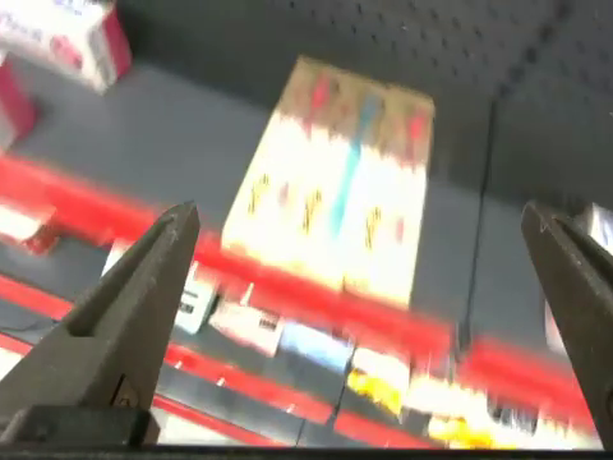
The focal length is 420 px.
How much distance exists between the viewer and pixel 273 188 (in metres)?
0.345

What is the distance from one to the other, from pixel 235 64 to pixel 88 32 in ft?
0.443

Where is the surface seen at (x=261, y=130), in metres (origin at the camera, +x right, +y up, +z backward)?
(-0.040, 0.089, -0.381)

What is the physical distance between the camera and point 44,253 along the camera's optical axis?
0.708 m

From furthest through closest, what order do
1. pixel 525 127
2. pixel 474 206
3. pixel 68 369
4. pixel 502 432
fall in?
1. pixel 502 432
2. pixel 525 127
3. pixel 474 206
4. pixel 68 369

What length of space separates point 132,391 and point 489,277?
311mm

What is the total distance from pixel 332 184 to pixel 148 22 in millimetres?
258

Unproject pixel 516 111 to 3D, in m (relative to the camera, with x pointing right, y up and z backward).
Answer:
(0.241, 0.136, -0.473)

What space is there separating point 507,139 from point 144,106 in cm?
36.2

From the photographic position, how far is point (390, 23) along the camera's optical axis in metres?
0.458

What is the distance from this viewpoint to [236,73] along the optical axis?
1.363 ft

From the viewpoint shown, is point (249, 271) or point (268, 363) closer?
point (249, 271)

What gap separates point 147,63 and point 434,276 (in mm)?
322

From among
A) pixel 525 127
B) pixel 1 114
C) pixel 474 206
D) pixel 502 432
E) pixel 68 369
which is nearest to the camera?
pixel 68 369

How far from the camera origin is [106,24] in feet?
1.110

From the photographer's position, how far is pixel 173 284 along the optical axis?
0.358ft

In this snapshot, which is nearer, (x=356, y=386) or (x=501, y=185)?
(x=501, y=185)

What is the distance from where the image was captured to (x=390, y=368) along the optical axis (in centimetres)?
65.9

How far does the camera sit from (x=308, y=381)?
669mm

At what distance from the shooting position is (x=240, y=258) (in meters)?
0.310

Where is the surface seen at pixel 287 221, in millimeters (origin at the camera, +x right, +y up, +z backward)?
(-14, 6, -329)

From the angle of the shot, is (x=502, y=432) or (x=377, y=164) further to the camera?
(x=502, y=432)

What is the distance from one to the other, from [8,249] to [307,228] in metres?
0.615
